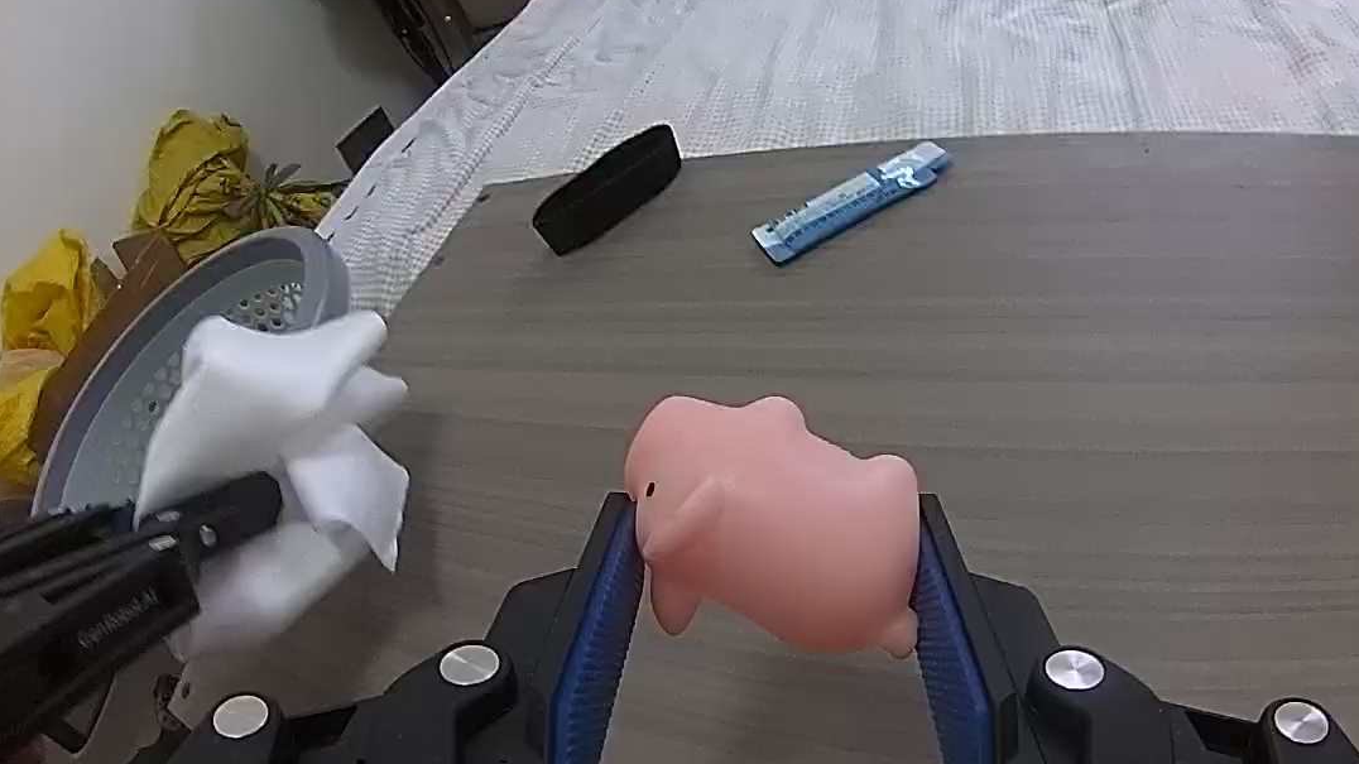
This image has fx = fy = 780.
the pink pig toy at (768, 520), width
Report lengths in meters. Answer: 0.039
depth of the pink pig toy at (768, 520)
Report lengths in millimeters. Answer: 100
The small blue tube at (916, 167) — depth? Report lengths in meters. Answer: 0.295
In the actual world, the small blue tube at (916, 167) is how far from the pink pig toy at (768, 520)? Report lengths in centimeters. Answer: 22.3
